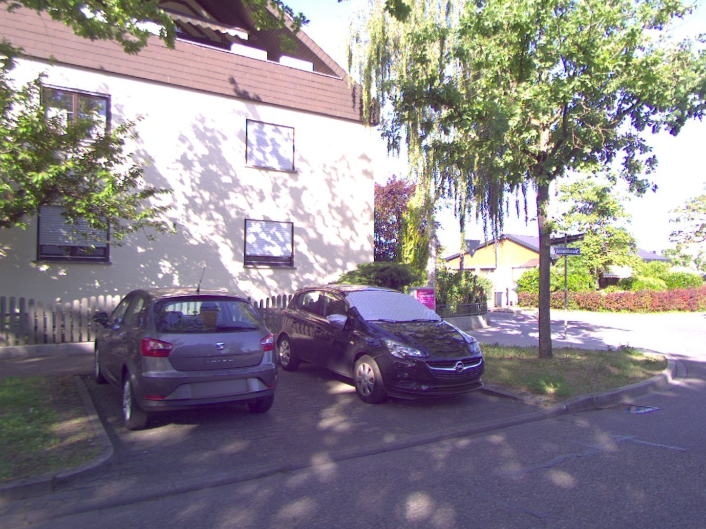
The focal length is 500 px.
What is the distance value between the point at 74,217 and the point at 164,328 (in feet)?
21.3

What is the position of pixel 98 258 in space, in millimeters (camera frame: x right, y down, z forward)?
(-6252, -148, 11988)

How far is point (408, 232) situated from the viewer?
22.4 metres

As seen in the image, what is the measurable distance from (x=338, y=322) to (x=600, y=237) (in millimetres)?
31090

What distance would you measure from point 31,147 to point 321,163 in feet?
26.4

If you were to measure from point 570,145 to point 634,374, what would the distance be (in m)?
3.98

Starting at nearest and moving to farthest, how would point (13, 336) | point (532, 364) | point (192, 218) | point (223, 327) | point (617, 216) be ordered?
point (223, 327), point (532, 364), point (13, 336), point (192, 218), point (617, 216)

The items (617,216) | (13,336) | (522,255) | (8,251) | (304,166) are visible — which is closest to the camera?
(13,336)

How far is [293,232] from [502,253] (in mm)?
26377

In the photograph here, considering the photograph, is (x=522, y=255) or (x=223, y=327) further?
(x=522, y=255)

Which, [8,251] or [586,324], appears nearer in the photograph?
[8,251]

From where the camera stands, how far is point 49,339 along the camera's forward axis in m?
8.90

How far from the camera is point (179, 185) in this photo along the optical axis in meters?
13.2

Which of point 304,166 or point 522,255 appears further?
point 522,255

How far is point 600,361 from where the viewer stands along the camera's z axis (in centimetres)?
915

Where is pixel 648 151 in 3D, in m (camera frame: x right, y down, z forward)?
(6.04, -2.23, 10.75)

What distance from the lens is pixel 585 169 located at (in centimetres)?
921

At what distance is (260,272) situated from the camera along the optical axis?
14.4 meters

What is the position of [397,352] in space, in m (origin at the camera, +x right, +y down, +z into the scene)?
(0.53, 1.04, 6.24)

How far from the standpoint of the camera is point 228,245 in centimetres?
1389

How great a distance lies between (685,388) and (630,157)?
181 inches

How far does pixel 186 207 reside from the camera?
43.4 feet

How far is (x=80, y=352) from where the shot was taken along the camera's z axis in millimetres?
8876
